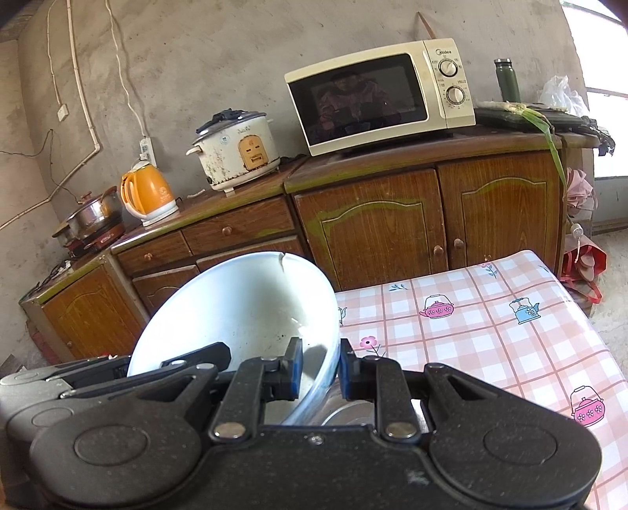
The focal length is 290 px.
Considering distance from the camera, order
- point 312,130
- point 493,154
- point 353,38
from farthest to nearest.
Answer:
1. point 353,38
2. point 312,130
3. point 493,154

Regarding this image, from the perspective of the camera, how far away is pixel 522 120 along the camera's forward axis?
45.3 cm

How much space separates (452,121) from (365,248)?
0.364 meters

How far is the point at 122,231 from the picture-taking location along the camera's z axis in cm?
97.0

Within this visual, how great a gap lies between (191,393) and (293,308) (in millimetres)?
82

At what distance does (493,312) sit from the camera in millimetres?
402

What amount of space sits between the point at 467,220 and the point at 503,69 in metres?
0.473

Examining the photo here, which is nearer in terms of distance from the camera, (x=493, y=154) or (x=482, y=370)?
(x=482, y=370)

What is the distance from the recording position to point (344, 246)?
682mm

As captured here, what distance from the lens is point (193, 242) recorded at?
0.755m

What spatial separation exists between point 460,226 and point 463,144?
0.186 m

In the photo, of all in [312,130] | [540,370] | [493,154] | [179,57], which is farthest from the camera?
[179,57]

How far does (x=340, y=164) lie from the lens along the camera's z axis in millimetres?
606

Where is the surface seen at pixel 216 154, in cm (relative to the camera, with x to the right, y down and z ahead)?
(-27.3, -33.6, 73.0)

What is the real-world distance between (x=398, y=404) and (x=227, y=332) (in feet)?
0.363

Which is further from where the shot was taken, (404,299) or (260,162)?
(260,162)

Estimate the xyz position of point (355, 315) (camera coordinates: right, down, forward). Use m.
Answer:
(0.072, 0.071, 0.512)

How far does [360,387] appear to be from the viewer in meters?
0.090

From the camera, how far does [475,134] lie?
53.8cm

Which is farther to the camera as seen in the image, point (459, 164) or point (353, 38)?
point (353, 38)

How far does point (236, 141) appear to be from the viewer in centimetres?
71.5

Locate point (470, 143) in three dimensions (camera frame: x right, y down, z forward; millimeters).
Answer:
(323, -274, 500)

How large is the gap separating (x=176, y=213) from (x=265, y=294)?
0.837m
